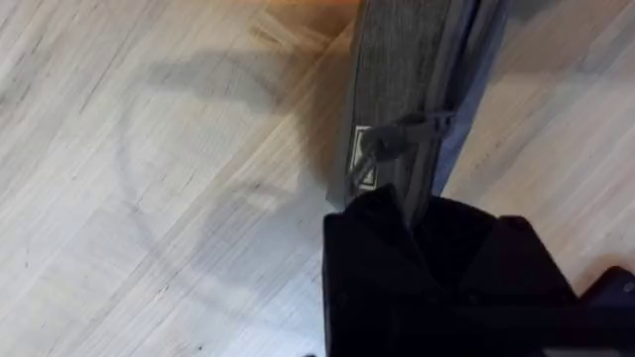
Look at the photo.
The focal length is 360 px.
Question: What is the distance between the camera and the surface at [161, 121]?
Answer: ~24.1 centimeters

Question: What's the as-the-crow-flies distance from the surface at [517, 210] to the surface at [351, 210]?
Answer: ~18.4 centimeters

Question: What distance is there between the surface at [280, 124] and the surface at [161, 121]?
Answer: ~7.9 centimeters

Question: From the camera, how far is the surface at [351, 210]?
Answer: ~16.3 centimeters

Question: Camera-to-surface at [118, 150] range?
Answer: ~24.2 centimeters

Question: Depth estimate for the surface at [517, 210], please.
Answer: ~28.1 centimeters

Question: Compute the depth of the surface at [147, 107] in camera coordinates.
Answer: ~23.8 centimeters

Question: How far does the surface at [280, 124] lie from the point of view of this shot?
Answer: ~24.9 centimeters

